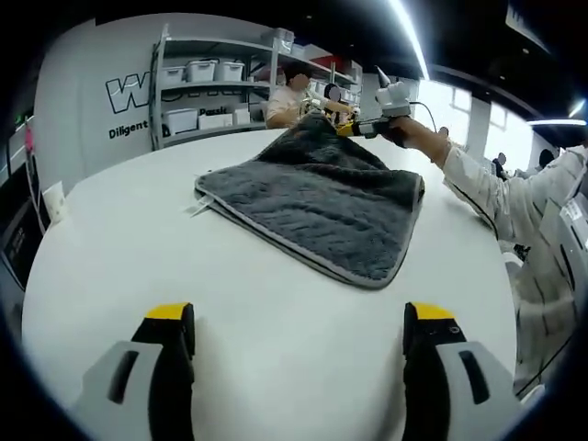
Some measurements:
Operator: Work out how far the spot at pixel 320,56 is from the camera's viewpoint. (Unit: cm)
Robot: I'd estimate 331.6 cm.
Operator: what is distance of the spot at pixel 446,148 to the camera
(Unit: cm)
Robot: It's 29.1 cm away.
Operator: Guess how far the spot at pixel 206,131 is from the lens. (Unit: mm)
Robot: Its depth is about 1876 mm.
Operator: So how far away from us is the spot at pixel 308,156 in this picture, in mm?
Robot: Around 390 mm.
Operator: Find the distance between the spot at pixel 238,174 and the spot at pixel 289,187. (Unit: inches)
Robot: ~4.2 in
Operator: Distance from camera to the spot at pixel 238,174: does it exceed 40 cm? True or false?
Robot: false
